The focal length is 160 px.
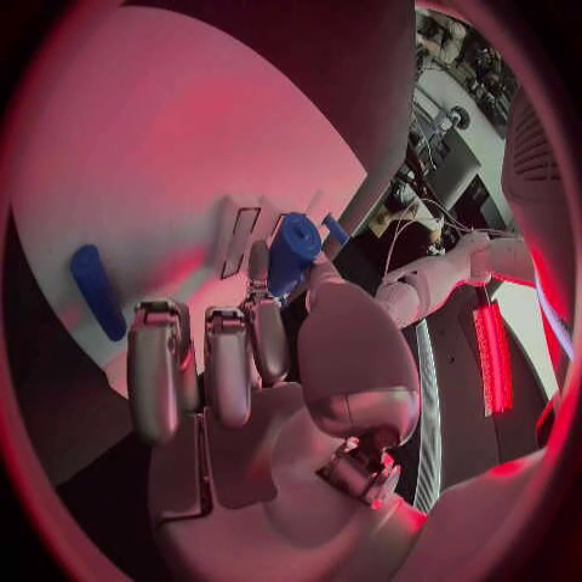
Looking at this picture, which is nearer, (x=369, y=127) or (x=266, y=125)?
(x=266, y=125)

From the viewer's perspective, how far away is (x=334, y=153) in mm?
140

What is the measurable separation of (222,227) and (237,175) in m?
0.031

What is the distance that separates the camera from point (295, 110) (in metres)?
0.079

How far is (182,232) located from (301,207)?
125 millimetres

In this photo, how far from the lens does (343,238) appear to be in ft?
0.731

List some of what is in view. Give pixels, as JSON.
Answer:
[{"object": "small blue peg", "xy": [291, 254]}]

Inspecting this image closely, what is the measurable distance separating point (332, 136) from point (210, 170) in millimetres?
115

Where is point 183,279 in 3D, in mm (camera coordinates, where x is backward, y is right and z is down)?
(-109, -78, -7)

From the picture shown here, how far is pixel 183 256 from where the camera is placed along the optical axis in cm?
9.5

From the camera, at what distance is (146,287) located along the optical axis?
0.271 feet

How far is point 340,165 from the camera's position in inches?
6.52

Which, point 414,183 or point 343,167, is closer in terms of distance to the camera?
point 343,167

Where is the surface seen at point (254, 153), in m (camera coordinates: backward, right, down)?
(-0.084, -0.020, -0.067)

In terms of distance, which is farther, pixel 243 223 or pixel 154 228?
pixel 243 223

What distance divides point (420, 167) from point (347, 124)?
68.1 centimetres

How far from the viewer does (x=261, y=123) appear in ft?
0.237

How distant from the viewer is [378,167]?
29.0 centimetres
